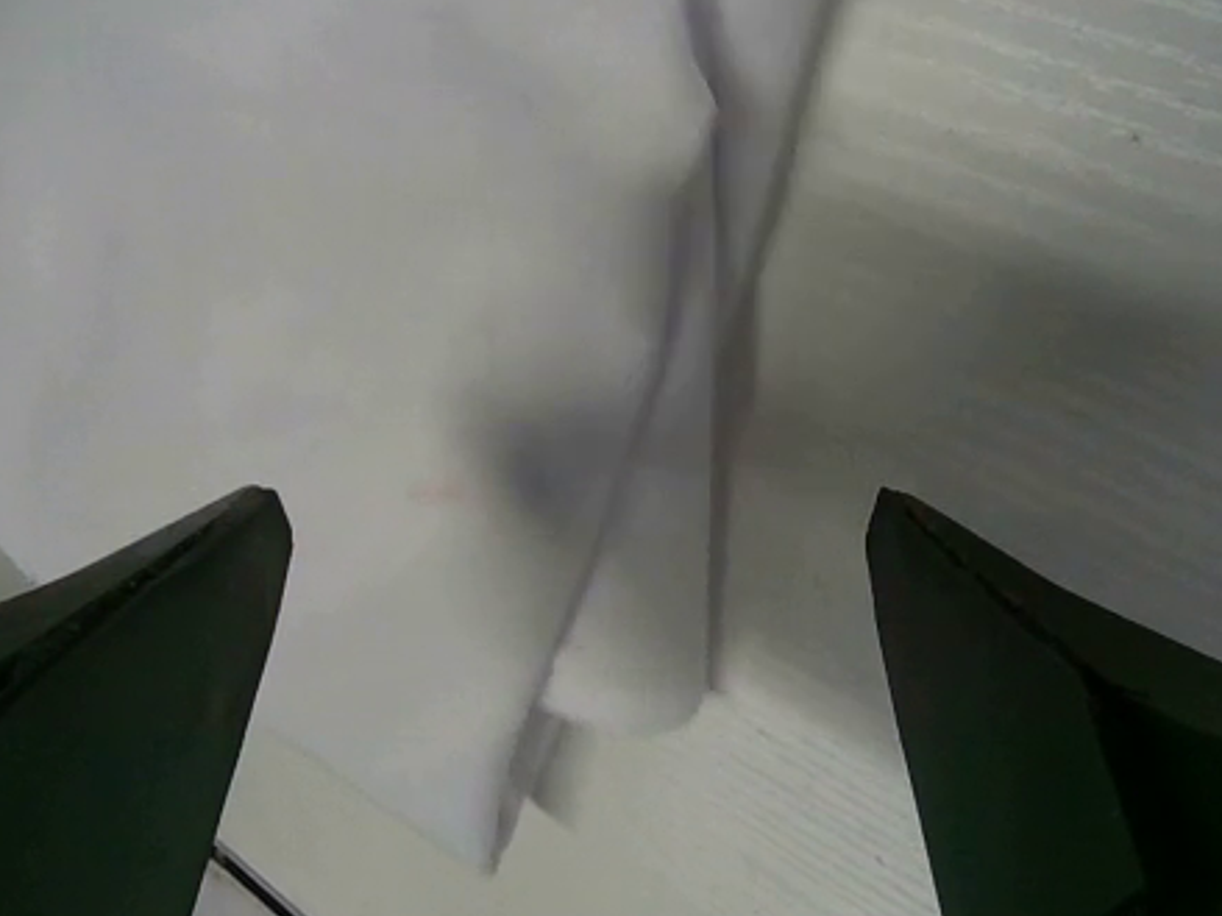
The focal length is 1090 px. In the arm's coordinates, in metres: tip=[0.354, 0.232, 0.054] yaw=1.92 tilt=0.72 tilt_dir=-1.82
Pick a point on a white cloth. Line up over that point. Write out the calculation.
White cloth: pixel (315, 143)
Spot straight below the gripper: (726, 401)
Error right in the picture ≈ -0.092 m
Error up in the picture ≈ 0.027 m
Picture right, in the arm's axes = (cos(yaw), sin(yaw)) = (cos(1.92), sin(1.92)) = (-0.342, 0.940)
Picture up, in the arm's axes = (-sin(yaw), cos(yaw)) = (-0.940, -0.342)
Move = error right × picture right + error up × picture up = -0.092 × (-0.342, 0.940) + 0.027 × (-0.940, -0.342) = (0.006, -0.096) m
Goal = tip + move = (0.354, 0.232) + (0.006, -0.096) = (0.360, 0.136) m
Distance to move = √(0.006² + (-0.096)²) = 0.096 m
Lined up already (within 0.02 m)? 0.096 ≥ 0.02, so no
